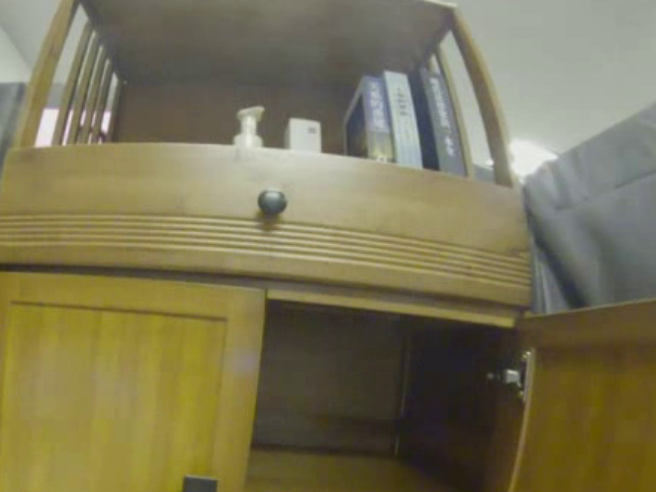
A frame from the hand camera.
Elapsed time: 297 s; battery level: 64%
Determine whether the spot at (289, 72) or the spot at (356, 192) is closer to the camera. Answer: The spot at (356, 192).
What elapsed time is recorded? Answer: 297 seconds
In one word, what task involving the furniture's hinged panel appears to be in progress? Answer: Opening
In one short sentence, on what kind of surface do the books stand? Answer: The books stand on a wooden shelf.
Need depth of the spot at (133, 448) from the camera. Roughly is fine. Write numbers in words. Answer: Thirty centimetres.
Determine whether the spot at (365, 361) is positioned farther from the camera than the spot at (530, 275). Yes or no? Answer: Yes.
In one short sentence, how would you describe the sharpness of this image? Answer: The image is somewhat soft and blurry.
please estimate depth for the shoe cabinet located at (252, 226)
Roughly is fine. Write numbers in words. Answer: Thirty-six centimetres.
